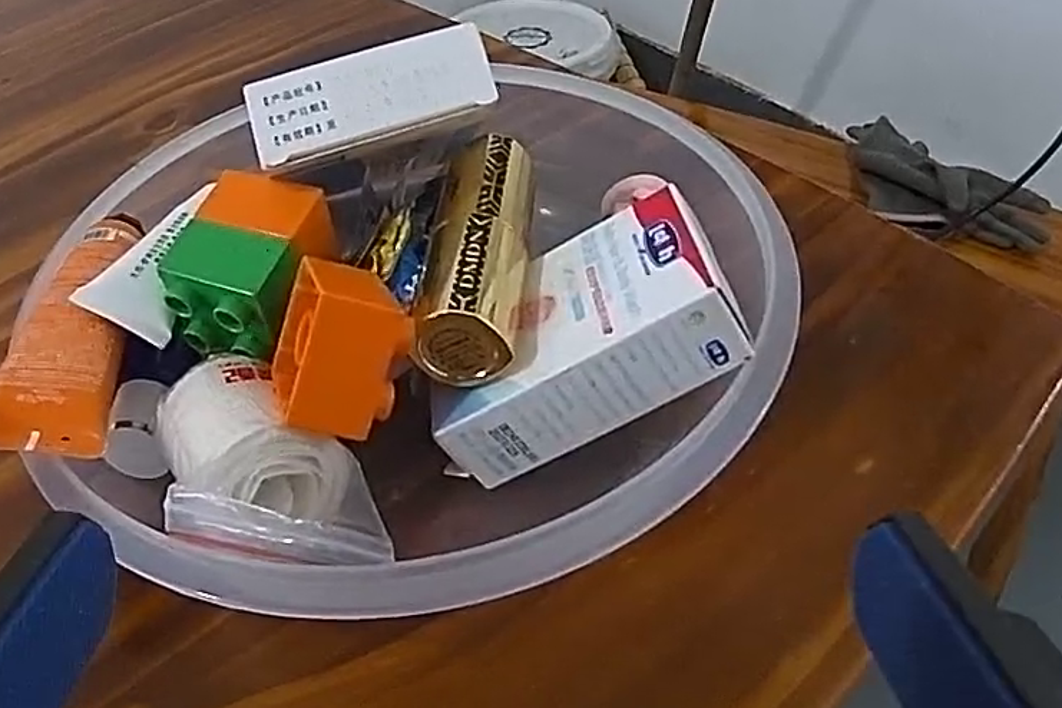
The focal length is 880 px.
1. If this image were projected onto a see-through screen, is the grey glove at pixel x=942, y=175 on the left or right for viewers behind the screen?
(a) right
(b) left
b
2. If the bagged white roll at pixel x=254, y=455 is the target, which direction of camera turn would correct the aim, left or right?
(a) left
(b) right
a
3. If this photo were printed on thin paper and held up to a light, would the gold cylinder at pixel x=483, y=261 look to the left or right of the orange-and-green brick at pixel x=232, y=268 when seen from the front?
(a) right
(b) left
a
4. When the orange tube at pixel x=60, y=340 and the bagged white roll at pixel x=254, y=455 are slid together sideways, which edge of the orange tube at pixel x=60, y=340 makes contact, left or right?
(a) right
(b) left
a
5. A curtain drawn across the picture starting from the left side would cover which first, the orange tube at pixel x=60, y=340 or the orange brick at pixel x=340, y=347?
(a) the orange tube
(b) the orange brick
a
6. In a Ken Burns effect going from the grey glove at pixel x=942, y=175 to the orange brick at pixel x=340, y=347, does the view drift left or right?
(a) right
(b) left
b
